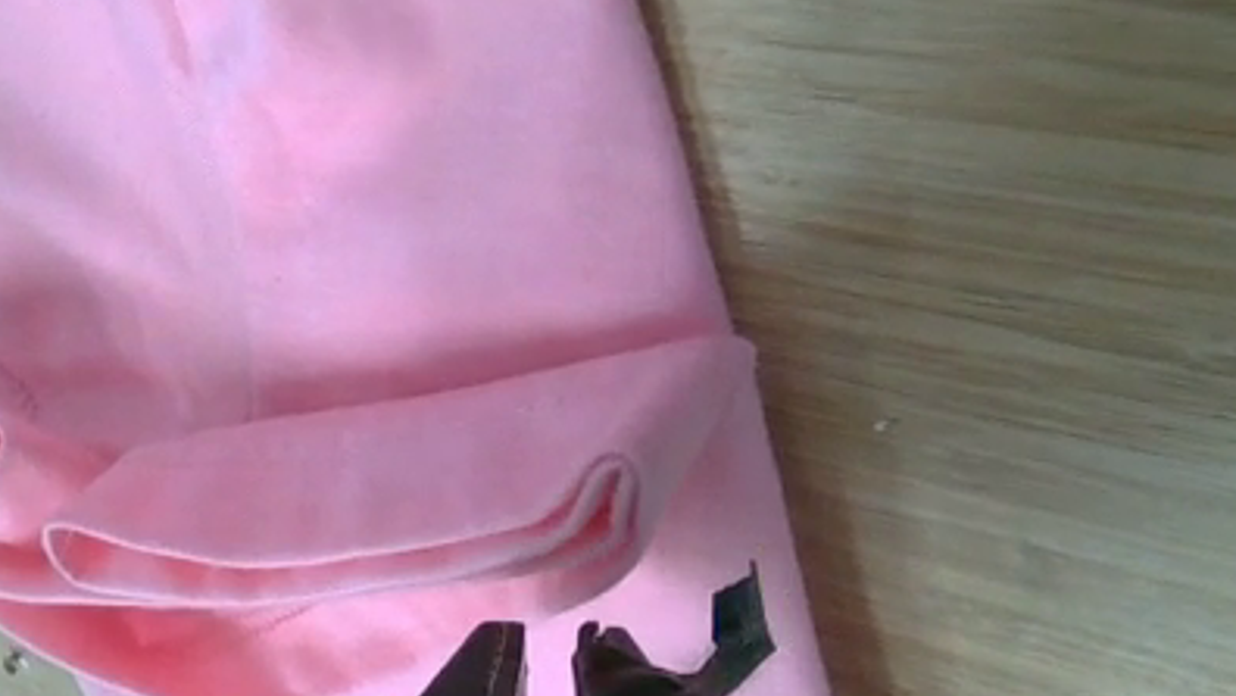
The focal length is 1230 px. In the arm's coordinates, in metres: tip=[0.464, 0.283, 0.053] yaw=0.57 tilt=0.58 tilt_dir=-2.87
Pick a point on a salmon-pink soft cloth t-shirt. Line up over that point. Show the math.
Salmon-pink soft cloth t-shirt: at (185, 101)
Going straight down, the gripper lands at: (570, 612)
Gap right in the picture ≈ -0.069 m
Gap up in the picture ≈ 0.046 m
Picture right, in the arm's axes = (cos(yaw), sin(yaw)) = (cos(0.57), sin(0.57)) = (0.842, 0.540)
Picture up, in the arm's axes = (-sin(yaw), cos(yaw)) = (-0.540, 0.842)
Move = gap right × picture right + gap up × picture up = -0.069 × (0.842, 0.540) + 0.046 × (-0.540, 0.842) = (-0.083, 0.001) m
Target = tip + move = (0.464, 0.283) + (-0.083, 0.001) = (0.381, 0.284) m
Distance to move = √((-0.083)² + 0.001²) = 0.083 m
Lined up before the move (within 0.02 m)? 0.083 ≥ 0.02, so no
